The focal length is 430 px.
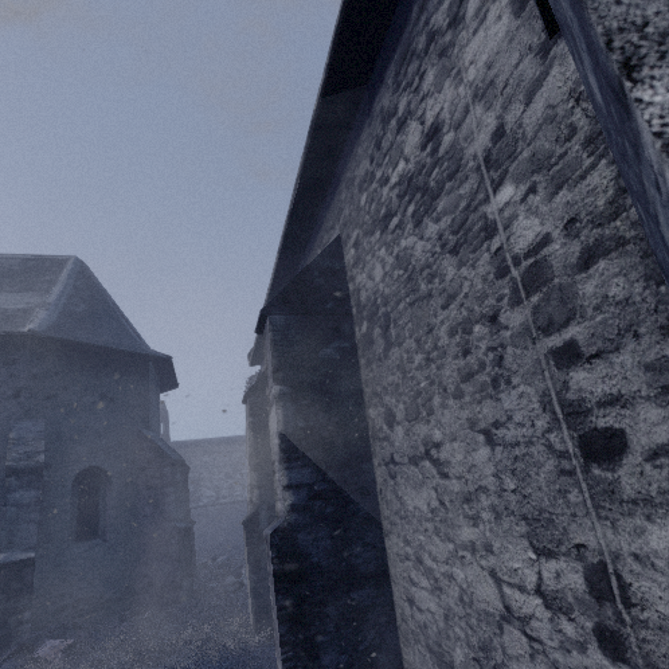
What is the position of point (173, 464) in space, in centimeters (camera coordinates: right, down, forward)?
(-457, 373, 1234)

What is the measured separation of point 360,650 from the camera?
14.0 feet

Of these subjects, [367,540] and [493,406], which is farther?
[367,540]

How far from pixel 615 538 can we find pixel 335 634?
10.9 feet

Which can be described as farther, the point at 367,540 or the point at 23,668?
the point at 23,668

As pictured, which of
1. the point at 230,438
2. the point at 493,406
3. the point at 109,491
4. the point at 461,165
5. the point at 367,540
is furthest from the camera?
the point at 230,438

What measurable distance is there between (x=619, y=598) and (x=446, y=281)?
2.26 meters

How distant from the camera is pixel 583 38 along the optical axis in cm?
84

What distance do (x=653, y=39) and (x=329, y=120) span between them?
17.0 feet

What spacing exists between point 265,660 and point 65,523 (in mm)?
6845

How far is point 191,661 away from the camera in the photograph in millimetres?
6960

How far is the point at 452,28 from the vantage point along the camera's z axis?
3.29m

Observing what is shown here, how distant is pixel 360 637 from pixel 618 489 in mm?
3486

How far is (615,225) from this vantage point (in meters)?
2.00

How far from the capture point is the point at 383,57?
14.7 feet

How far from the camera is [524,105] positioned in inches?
101

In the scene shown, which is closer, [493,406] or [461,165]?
[493,406]

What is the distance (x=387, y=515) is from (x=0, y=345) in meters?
11.1

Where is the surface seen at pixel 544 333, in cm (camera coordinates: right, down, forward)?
(121, 0, 243)

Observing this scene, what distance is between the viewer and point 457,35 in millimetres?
3223

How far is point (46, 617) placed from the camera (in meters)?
9.67

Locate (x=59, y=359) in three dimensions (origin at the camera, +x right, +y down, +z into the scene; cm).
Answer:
(-730, 68, 1165)

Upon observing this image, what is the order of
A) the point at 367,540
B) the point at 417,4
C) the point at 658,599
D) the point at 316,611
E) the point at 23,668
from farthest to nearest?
the point at 23,668, the point at 367,540, the point at 316,611, the point at 417,4, the point at 658,599
